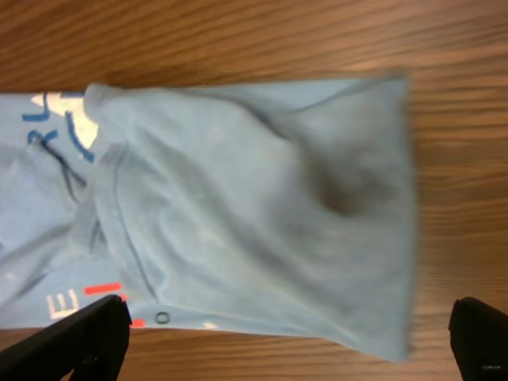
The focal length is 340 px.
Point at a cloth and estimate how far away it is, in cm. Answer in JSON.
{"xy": [213, 201], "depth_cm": 25.3}
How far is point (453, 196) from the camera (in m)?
0.214
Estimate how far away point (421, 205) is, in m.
0.220
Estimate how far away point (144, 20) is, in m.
0.235
